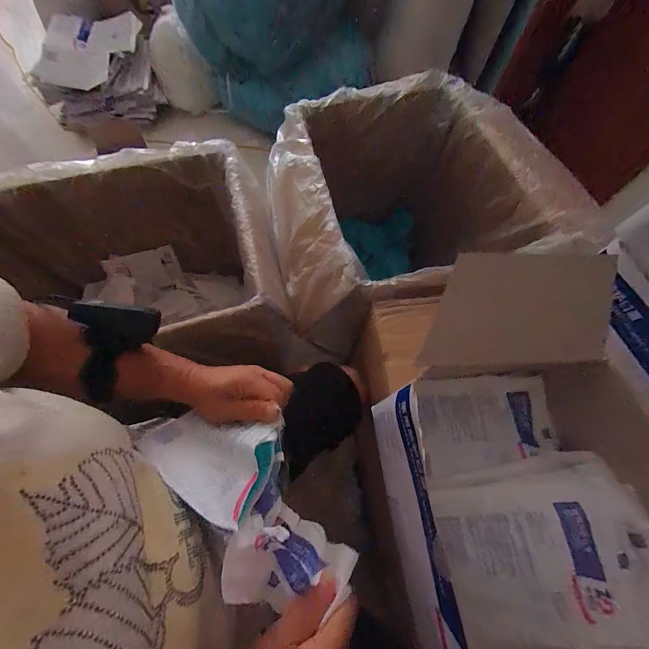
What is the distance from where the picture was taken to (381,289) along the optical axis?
493mm

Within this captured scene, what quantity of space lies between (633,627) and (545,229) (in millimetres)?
576

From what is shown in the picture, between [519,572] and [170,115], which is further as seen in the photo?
[170,115]

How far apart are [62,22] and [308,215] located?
2.16 meters

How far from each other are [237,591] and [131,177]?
782 millimetres

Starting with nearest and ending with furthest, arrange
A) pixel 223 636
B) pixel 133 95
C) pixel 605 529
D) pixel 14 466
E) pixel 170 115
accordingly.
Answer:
pixel 14 466 < pixel 223 636 < pixel 605 529 < pixel 133 95 < pixel 170 115

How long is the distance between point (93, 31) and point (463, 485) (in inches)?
93.12

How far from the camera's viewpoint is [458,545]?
27.2 centimetres

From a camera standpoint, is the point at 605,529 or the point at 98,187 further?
the point at 98,187

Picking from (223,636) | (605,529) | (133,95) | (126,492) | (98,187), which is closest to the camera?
(126,492)

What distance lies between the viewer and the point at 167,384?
1.006 feet

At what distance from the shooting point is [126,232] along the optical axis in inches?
29.70

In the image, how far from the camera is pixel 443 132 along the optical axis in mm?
754

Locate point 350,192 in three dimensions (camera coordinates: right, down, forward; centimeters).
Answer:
(8.1, -41.9, 90.8)

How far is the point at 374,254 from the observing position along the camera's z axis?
1.03 meters

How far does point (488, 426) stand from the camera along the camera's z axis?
32.1 cm

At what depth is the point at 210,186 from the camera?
708mm

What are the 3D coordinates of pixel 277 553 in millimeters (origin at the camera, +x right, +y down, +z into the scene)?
(-40, 194, 243)

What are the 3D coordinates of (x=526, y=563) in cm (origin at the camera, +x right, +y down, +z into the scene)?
(18.3, 21.6, 25.9)

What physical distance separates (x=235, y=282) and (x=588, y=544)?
3.255 ft

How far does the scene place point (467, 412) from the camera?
1.075 ft

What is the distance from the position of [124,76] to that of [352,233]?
1.49 m
